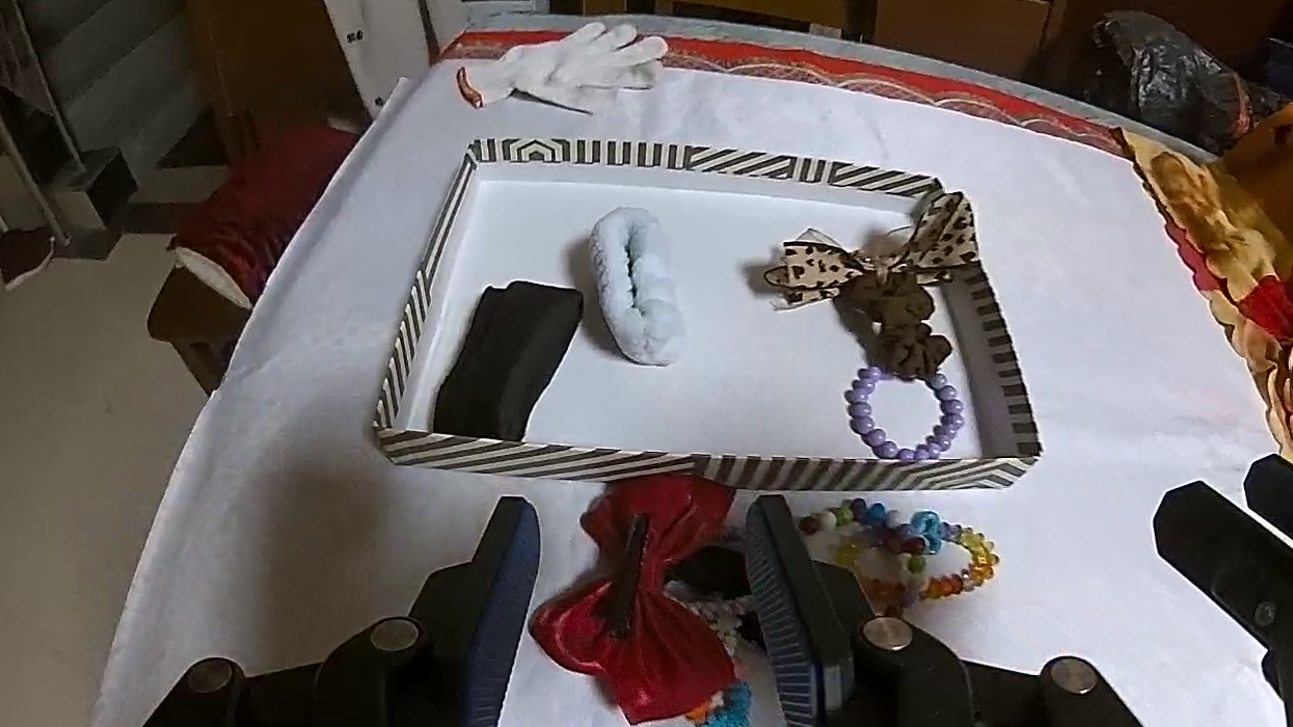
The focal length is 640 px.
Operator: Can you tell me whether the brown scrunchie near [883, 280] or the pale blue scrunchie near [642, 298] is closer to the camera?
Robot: pale blue scrunchie
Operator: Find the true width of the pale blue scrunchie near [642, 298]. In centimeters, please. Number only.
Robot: 4.0
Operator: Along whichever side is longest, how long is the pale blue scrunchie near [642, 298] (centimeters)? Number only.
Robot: 8.9
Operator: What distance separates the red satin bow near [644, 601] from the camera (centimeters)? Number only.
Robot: 24.1
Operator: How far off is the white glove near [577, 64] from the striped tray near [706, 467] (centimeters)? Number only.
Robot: 40.6
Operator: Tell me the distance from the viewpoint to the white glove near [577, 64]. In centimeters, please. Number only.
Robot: 52.9
